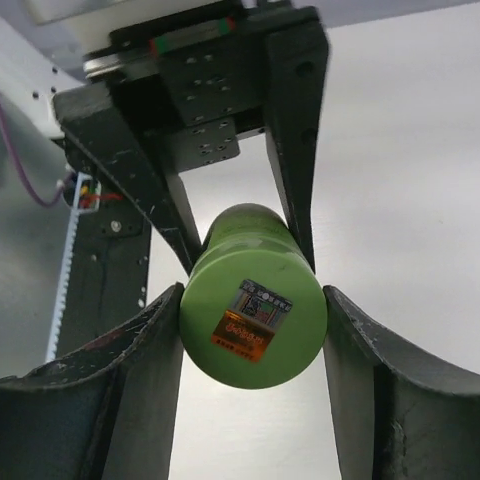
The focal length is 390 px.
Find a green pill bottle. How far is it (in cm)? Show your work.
Location: (252, 305)
Endpoints: (192, 273), (326, 329)
Size in pixels = √((326 - 192)² + (329 - 273)²) = 145 px
True size ≈ 4.8 cm
Depth = focal length × true size / size in pixels = 390 × 4.8 / 145 = 12.9 cm
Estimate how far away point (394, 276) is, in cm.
47.0
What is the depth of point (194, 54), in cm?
13.9
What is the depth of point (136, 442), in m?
0.085
